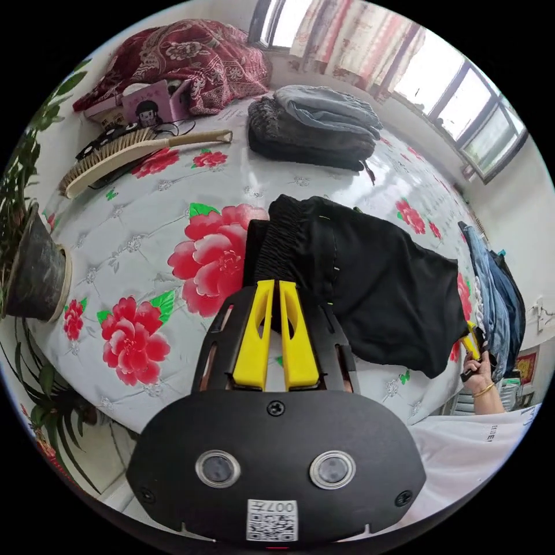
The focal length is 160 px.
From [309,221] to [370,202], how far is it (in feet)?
0.85

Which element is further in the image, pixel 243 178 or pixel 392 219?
pixel 392 219

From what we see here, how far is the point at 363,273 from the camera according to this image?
0.24 m

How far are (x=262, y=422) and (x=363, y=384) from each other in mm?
251

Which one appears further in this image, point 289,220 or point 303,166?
point 303,166

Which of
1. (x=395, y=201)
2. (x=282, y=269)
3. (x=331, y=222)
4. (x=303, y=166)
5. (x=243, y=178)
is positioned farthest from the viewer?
(x=395, y=201)

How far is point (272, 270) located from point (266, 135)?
1.037ft

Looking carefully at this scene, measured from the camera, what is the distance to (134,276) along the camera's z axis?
0.648 feet

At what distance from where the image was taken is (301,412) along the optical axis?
0.146 feet

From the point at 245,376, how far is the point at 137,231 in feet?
1.04

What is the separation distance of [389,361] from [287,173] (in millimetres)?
434

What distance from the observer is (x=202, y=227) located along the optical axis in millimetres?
243

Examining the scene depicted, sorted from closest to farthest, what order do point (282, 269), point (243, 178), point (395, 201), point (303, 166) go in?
point (282, 269) → point (243, 178) → point (303, 166) → point (395, 201)

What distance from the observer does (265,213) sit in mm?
275

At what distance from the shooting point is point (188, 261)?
0.22 meters

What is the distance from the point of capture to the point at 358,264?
0.785 feet

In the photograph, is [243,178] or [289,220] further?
[243,178]

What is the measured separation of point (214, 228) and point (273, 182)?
0.541 ft

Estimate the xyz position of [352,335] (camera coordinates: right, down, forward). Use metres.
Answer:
(0.106, 0.079, 0.216)

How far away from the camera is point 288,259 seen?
0.22m

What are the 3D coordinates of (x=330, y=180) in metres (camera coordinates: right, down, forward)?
(0.129, -0.254, 0.353)

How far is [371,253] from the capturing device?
0.818 feet

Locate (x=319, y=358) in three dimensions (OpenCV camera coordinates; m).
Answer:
(0.018, 0.036, 0.069)
